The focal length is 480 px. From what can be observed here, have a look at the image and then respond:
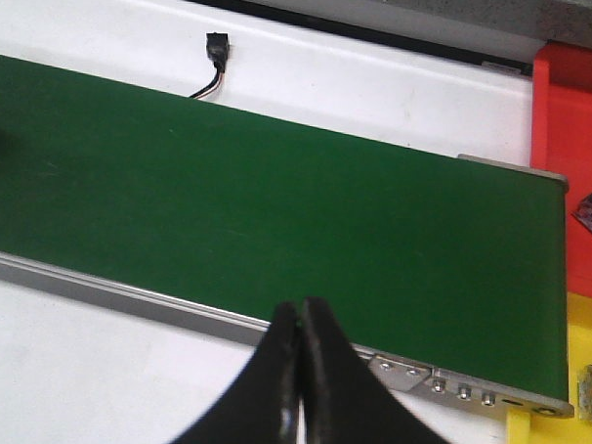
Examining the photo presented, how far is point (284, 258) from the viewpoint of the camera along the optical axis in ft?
0.997

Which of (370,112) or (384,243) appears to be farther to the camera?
(370,112)

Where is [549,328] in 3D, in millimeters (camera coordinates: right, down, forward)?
(151, 63, 290)

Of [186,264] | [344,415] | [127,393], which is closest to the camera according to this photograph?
[344,415]

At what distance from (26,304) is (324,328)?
0.328m

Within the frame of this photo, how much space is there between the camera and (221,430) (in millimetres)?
66

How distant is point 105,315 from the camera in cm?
35.3

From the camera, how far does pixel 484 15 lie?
1.365 feet

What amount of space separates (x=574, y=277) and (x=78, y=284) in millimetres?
336

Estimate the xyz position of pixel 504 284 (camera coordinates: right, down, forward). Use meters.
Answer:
(0.129, 0.038, 0.301)

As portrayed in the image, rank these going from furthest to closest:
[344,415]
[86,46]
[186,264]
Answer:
1. [86,46]
2. [186,264]
3. [344,415]

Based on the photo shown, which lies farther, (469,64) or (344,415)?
(469,64)

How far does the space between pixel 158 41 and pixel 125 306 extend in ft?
0.908

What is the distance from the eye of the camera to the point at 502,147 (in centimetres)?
43.2

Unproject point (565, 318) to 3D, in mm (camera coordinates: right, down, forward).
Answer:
(163, 58, 295)

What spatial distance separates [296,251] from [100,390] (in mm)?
163

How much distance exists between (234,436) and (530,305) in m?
0.277

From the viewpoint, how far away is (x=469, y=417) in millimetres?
333

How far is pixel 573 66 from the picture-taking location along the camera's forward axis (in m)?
0.444

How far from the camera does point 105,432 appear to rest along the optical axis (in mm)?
318

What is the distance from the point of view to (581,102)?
458 mm

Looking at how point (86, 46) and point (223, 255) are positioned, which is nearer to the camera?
point (223, 255)

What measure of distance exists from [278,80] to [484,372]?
1.022 feet
